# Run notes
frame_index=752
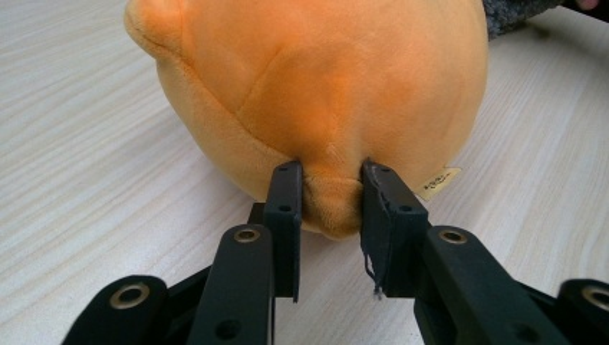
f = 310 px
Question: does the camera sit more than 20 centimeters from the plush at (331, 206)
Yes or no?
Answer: no

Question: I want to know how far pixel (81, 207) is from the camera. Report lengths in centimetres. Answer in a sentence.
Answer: It's roughly 15.0 centimeters from the lens.

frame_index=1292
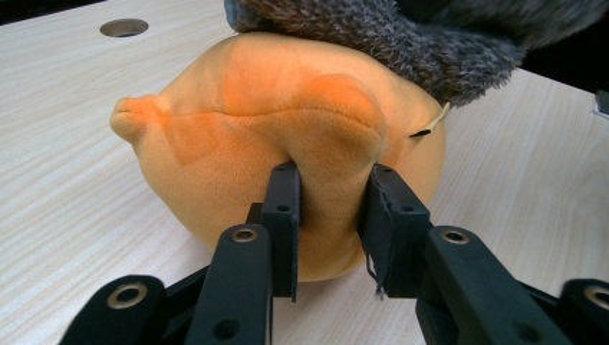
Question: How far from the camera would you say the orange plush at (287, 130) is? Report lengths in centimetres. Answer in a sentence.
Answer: The camera is 8.6 centimeters from the orange plush at (287, 130).

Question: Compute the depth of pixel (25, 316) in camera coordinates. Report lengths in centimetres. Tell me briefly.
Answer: Somewhere near 14.2 centimeters.

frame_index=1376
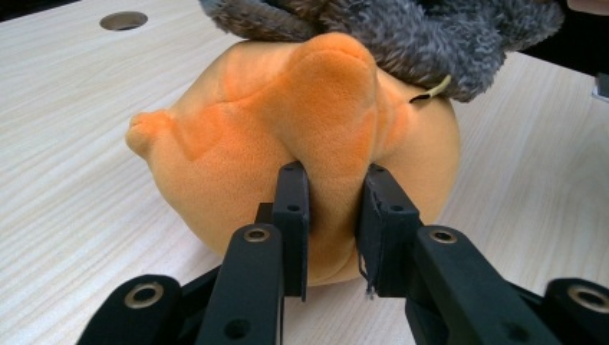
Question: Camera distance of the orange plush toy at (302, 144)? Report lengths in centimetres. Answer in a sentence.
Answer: The depth is 9.0 centimeters.

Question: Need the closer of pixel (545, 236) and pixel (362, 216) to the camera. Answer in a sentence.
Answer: It looks like pixel (362, 216) is nearer.

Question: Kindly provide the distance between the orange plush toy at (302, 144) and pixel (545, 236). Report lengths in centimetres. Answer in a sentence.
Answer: My estimate is 18.9 centimeters.

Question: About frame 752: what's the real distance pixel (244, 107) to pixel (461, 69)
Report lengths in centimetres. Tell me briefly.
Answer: approx 7.2 centimeters

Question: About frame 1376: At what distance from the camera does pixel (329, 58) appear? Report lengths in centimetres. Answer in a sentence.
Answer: The camera is 8.0 centimeters from pixel (329, 58).

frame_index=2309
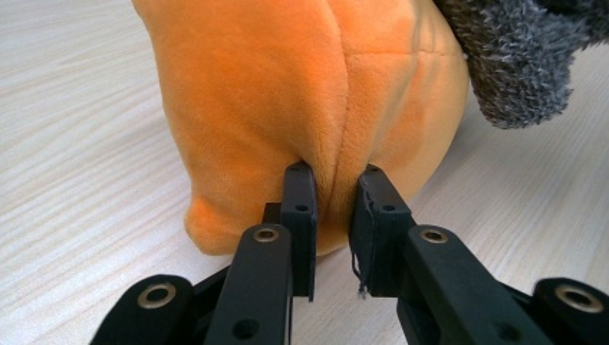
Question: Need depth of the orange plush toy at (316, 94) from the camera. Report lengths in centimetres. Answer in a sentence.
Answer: The camera is 9.6 centimeters from the orange plush toy at (316, 94).

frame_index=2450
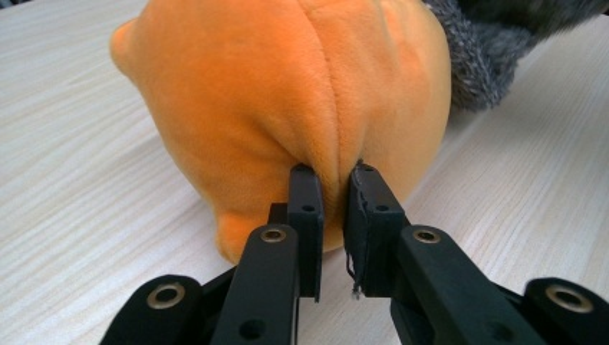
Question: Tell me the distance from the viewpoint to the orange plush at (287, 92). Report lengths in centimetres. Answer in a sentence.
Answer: That's 8.9 centimeters.

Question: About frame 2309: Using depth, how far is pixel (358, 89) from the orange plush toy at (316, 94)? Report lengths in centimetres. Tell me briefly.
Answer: roughly 1.3 centimeters

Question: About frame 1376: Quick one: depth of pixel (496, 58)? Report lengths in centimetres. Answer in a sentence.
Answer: I'd say 13.0 centimeters.

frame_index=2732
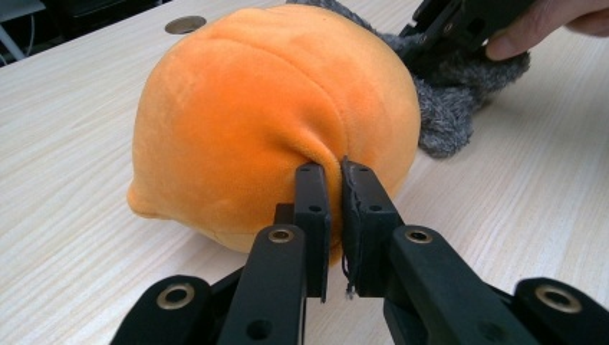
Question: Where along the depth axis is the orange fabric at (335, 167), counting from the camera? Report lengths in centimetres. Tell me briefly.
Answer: 9.8 centimeters.

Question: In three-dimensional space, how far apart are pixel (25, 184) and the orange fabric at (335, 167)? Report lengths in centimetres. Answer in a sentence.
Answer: I'd say 23.5 centimeters.

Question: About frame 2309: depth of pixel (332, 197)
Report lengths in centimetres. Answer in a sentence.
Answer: That's 9.6 centimeters.

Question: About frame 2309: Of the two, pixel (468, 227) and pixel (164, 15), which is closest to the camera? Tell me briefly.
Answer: Looks like pixel (164, 15).

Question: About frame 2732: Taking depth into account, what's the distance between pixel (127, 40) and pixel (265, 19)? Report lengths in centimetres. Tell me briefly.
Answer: Just about 32.2 centimeters.

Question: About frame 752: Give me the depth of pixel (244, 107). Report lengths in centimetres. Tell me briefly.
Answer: Estimated at 9.7 centimeters.

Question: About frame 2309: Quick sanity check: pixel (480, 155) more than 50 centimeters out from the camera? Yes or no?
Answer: no

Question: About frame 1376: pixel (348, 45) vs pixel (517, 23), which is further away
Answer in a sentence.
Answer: The farther one is pixel (517, 23).

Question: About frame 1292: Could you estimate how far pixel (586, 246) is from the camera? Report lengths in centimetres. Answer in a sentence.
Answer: Pixel (586, 246) sits about 19.4 centimeters away.

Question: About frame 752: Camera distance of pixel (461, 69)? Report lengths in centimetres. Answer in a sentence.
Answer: Pixel (461, 69) sits about 10.2 centimeters away.

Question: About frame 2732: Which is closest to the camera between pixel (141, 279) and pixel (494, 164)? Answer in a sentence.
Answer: That would be pixel (141, 279).

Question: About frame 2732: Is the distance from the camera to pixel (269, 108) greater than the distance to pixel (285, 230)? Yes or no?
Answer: yes

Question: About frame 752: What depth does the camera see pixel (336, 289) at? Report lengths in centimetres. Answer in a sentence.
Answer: That's 13.7 centimeters.

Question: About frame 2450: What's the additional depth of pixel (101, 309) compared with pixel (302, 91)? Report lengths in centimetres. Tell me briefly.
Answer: 4.8 centimeters farther.

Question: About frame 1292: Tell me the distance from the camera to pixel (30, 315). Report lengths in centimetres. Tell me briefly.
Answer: Roughly 14.3 centimeters.

